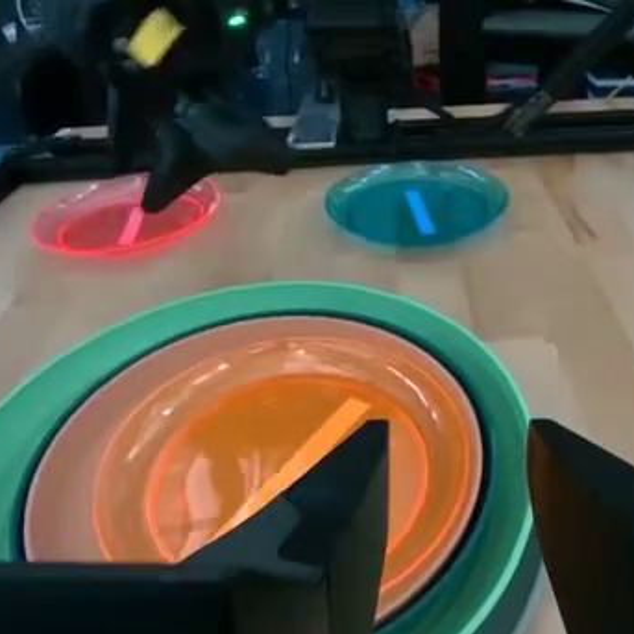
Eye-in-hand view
With x increasing rightward, is the step dx from the image centre to the translucent cyan plate @ column 418, row 204 positive?
A) yes
B) no
A)
Should a rope on the translucent orange plate @ column 207, row 426 be pulled rightwards to centre it in the frame?
A) no
B) yes
B)
Someone directly in front of the camera, looking back at it, wants to face the translucent cyan plate @ column 418, row 204. Should they turn left or right?
A) left
B) right
A)
